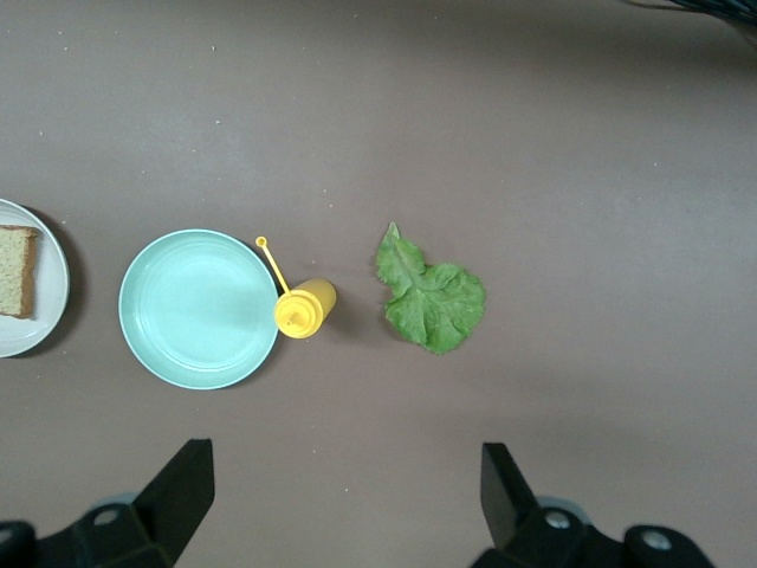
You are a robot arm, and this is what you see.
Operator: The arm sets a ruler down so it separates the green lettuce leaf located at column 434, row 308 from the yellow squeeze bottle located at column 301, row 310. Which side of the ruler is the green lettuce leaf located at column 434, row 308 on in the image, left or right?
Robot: right
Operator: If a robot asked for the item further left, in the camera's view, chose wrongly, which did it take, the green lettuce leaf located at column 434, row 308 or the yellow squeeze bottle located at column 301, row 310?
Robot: the green lettuce leaf
